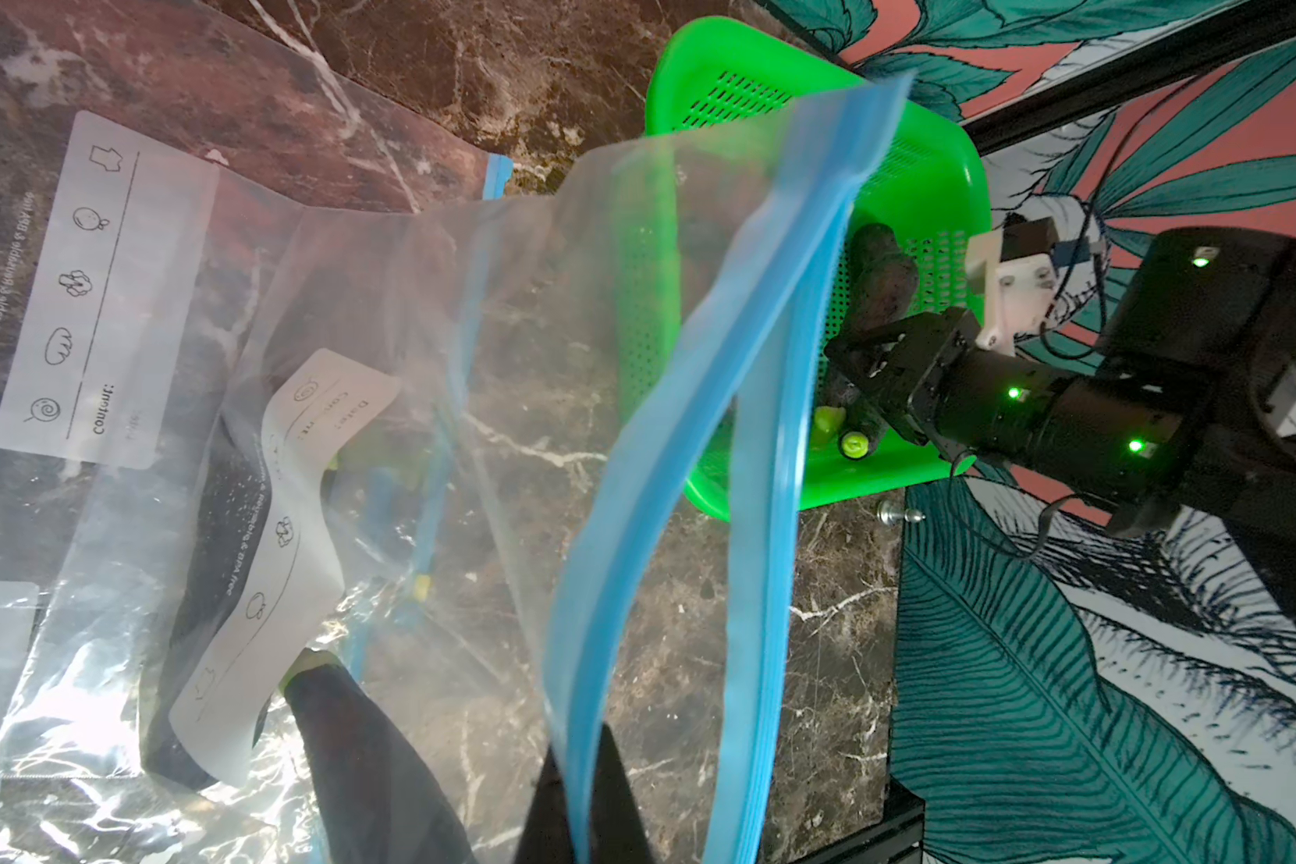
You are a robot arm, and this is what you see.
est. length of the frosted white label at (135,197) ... 5 inches
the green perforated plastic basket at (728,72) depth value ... 12 inches
